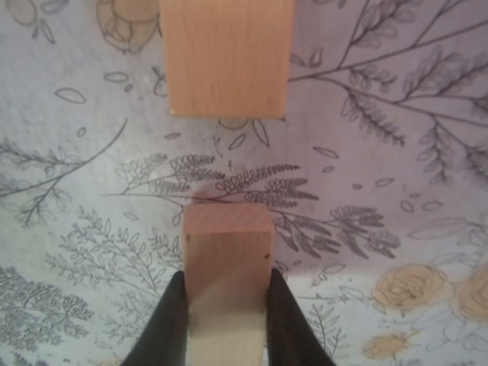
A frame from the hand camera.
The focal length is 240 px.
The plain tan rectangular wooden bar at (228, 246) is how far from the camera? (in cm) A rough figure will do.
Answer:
8
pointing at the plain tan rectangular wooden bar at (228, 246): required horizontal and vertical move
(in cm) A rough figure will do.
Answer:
0 to the right / 3 up
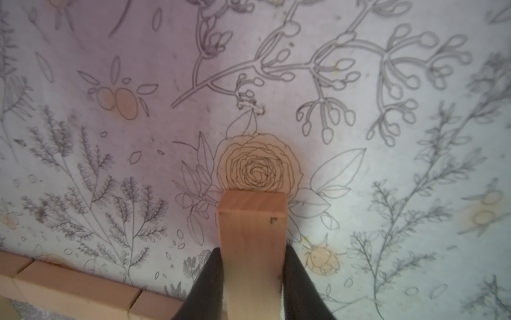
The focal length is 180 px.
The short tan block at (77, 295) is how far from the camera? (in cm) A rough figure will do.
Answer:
13
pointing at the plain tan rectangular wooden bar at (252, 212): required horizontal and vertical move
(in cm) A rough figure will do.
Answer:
0 to the left / 4 up
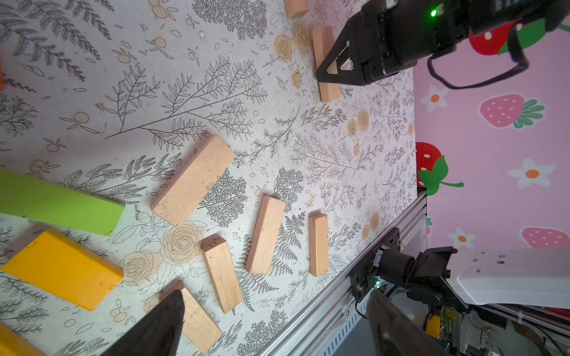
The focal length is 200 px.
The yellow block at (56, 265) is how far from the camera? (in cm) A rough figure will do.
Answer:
14
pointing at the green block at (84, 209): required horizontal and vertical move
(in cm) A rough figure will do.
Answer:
14 to the left / 1 up
